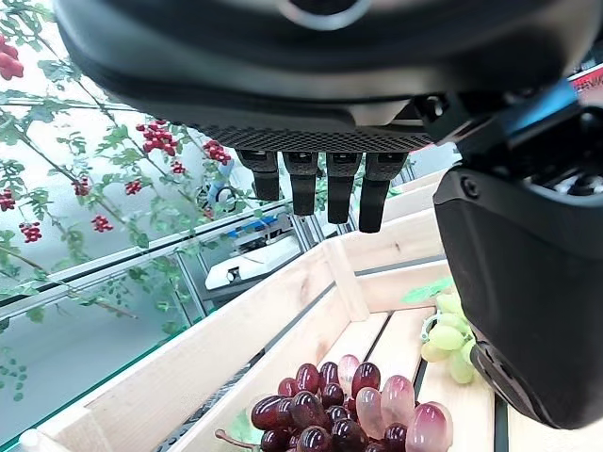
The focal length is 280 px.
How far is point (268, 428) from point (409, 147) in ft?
0.703

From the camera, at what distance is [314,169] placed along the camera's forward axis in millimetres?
155

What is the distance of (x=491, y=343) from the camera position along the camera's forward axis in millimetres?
81

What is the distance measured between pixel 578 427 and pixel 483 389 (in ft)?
0.617

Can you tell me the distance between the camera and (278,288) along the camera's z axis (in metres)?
0.340

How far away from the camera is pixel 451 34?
0.044 meters

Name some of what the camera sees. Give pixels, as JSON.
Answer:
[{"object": "red grapes", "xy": [344, 410]}]

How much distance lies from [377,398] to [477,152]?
199 mm

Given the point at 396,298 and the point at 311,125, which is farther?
the point at 396,298

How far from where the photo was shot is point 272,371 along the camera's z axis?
29.0 centimetres

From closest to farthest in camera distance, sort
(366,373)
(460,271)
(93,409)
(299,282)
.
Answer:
(460,271)
(93,409)
(366,373)
(299,282)

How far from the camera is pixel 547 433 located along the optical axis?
0.181 metres

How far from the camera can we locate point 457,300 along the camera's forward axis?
30.9cm

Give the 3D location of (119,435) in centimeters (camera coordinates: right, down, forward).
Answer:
(-12.4, 12.3, 17.7)

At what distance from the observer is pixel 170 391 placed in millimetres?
214

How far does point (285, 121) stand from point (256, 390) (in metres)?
0.268

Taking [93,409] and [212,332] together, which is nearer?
[93,409]

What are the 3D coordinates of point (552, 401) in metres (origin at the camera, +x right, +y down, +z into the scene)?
(0.060, 0.042, 0.074)
